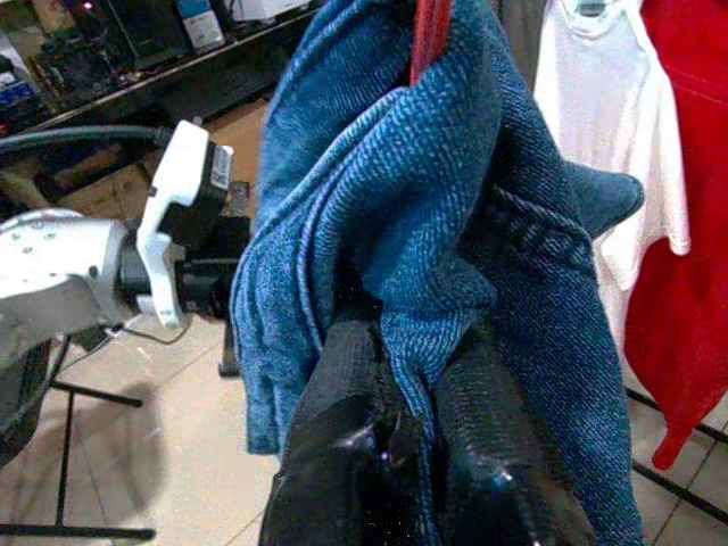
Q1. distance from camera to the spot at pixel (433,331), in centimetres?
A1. Maybe 6.9cm.

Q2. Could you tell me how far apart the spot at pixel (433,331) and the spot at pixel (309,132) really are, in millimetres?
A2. Approximately 56mm.

